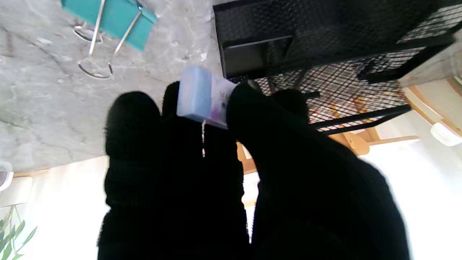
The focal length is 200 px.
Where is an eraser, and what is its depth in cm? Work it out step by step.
Pixel: (202, 95)
Edge pixels: (198, 122), (212, 73)
Span in the image = √((212 − 198)² + (122 − 73)²) = 51 px
Real span ≈ 2.2 cm
Depth = focal length × real span / span in the image = 200 × 2.2 / 51 = 8.6 cm
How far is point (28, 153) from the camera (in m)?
0.365
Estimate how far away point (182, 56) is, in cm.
19.5
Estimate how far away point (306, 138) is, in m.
0.067
